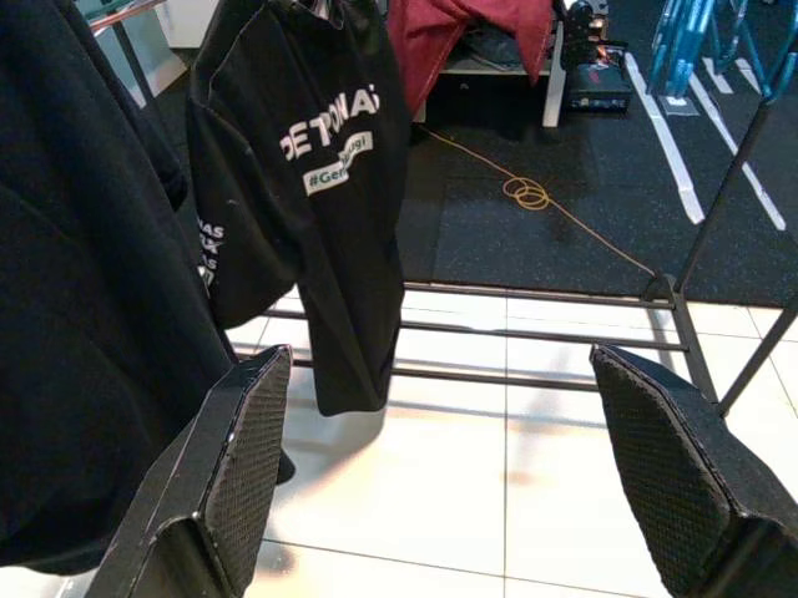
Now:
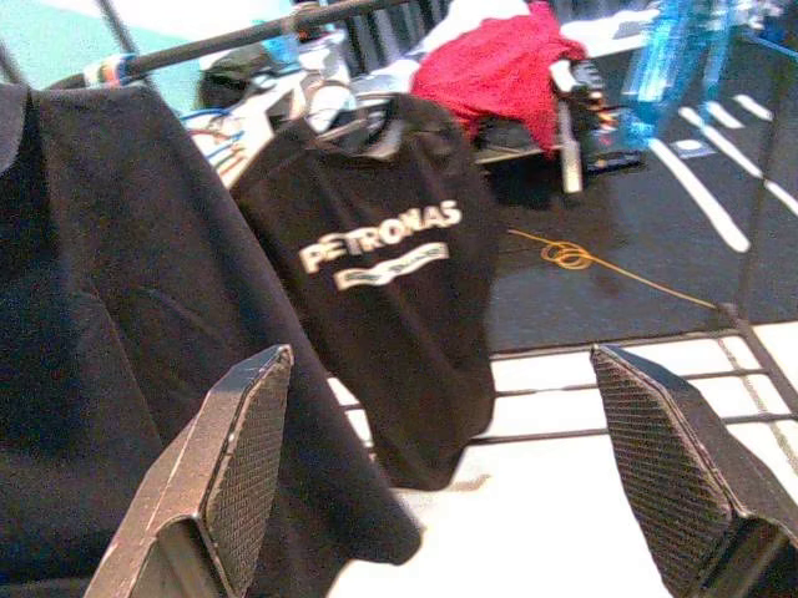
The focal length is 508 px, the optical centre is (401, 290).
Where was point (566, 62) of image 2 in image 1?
out of view
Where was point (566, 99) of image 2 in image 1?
[565, 19]
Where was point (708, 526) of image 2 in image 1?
on the gripper
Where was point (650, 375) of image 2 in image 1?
on the gripper
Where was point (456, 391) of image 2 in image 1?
[377, 320]
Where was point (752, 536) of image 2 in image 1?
on the gripper
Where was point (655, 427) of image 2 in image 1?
on the gripper
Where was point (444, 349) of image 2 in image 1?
[370, 274]
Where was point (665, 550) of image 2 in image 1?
on the gripper
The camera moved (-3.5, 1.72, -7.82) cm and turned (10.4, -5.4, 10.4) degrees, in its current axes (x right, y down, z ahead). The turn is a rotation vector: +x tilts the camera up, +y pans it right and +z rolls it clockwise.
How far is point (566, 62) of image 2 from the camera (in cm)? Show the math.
Same point in image 1: out of view, so can't triangulate
Estimated depth ≈ 151.2 cm
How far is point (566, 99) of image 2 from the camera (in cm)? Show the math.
Same point in image 1: (565, 19)
Lens distortion: small
Corrected for the turn = (565, 19) rotated by (-10.4, 5.4, -10.4) degrees = (562, 95)
Parallax in x = 562 − 566 = -4 px, too small to triangulate
Estimated depth ≈ 146.5 cm
